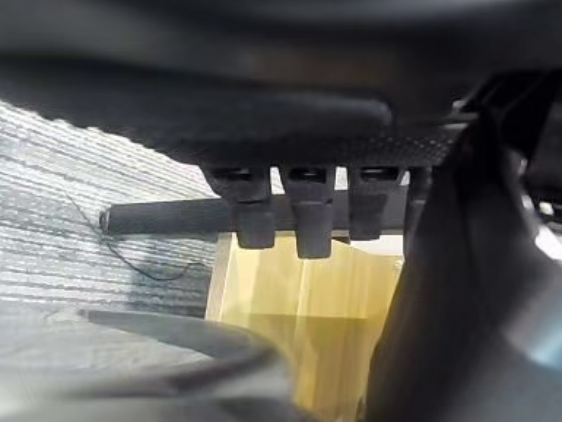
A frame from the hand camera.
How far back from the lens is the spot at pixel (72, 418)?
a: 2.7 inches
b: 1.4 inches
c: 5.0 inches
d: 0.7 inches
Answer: c
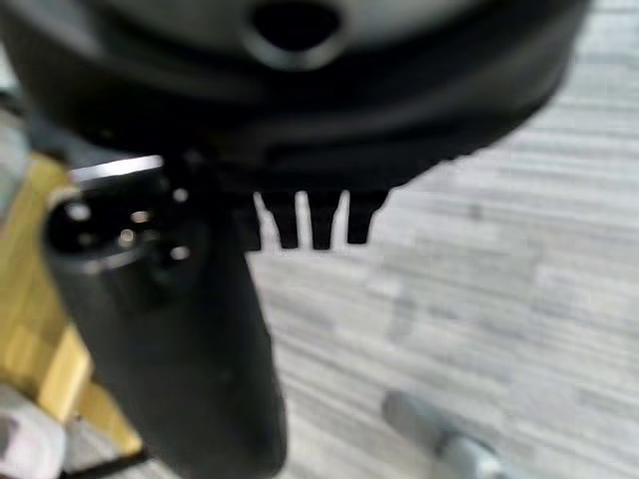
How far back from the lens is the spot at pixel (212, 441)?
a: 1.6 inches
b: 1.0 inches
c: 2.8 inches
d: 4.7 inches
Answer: c
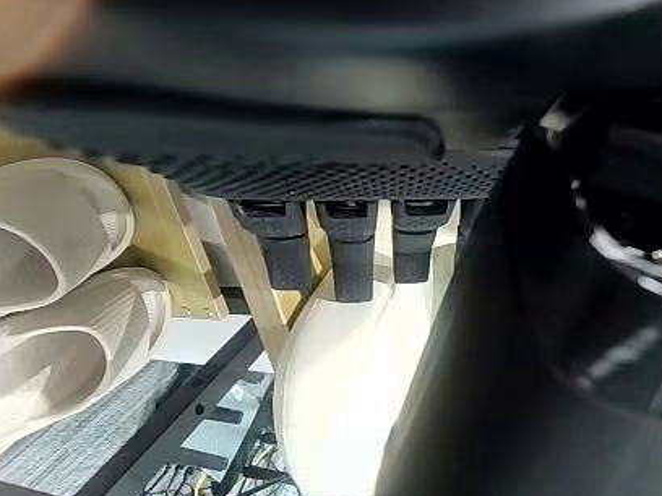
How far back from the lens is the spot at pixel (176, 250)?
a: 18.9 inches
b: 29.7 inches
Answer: a
